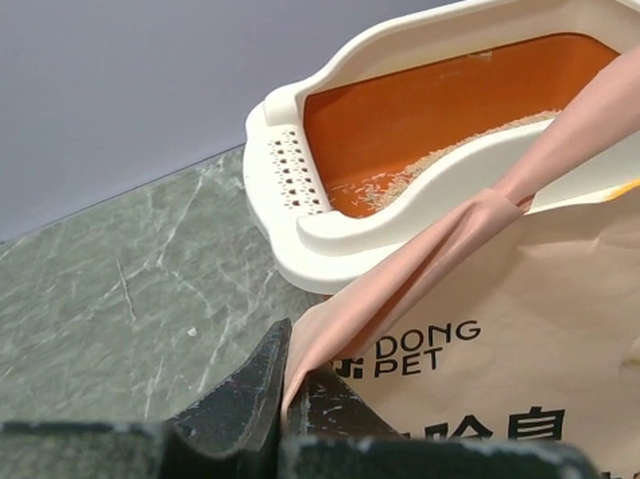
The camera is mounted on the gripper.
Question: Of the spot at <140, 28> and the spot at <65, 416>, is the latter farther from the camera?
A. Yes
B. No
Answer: B

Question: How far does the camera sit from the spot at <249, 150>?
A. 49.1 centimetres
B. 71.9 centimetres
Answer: A

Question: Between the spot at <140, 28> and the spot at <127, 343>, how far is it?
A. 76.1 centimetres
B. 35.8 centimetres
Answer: B

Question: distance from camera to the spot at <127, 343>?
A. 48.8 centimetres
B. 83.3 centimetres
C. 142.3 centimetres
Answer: A

